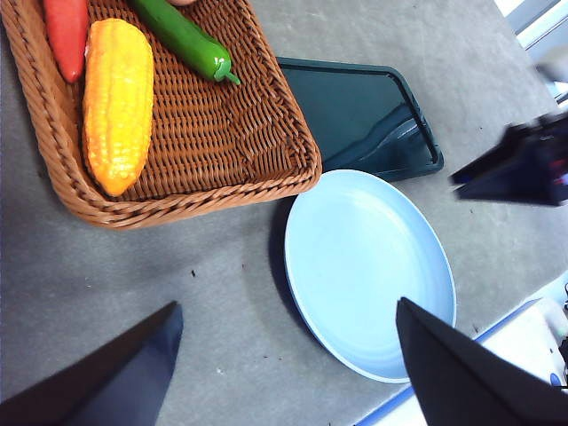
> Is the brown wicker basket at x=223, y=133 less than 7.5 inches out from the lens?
no
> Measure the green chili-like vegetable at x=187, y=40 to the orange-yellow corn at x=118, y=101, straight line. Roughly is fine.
4 inches
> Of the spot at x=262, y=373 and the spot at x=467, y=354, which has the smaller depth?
the spot at x=467, y=354
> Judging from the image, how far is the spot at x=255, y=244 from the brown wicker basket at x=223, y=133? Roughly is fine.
4 inches
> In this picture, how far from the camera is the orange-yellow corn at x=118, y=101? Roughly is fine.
11 inches
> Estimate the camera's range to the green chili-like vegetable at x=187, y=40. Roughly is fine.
14 inches
